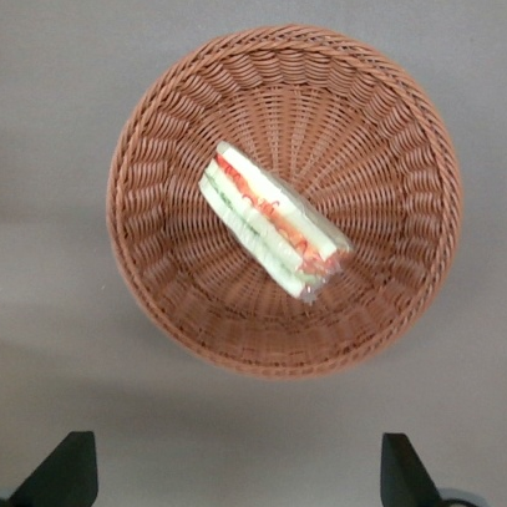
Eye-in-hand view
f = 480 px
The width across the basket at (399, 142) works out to 28.7 centimetres.
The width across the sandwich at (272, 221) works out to 5.5 centimetres.
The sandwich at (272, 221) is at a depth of 35.7 centimetres.
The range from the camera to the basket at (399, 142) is 41.1 centimetres.
